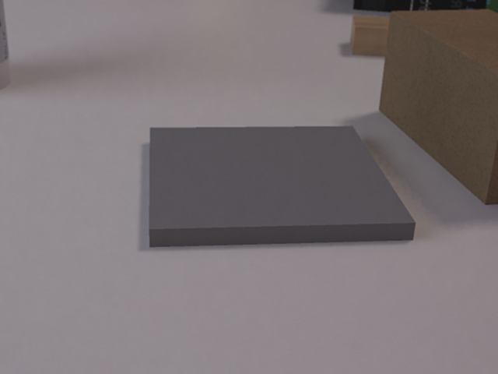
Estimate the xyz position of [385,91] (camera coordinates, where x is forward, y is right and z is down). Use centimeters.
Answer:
(40.8, 7.4, -5.2)

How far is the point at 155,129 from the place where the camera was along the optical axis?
0.36 m

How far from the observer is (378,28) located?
510mm

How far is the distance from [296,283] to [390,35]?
188 mm

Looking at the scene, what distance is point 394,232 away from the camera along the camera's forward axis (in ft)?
0.94

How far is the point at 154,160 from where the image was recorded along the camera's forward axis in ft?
1.08

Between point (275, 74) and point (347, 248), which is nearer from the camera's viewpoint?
point (347, 248)

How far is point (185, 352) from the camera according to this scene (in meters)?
0.22

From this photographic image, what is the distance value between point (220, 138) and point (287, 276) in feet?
0.36

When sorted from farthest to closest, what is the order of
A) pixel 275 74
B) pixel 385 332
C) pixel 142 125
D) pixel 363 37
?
pixel 363 37 > pixel 275 74 > pixel 142 125 > pixel 385 332

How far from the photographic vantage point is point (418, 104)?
1.217 feet

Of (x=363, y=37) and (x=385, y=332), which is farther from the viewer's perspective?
(x=363, y=37)

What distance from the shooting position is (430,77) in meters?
0.36

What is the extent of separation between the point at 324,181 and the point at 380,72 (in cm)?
19.2

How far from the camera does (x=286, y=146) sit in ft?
1.14

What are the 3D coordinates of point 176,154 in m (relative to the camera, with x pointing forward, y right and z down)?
(0.335, -0.032, -0.014)

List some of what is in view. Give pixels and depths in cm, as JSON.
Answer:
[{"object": "tile", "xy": [268, 188], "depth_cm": 30.8}]

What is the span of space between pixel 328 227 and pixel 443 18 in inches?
6.27
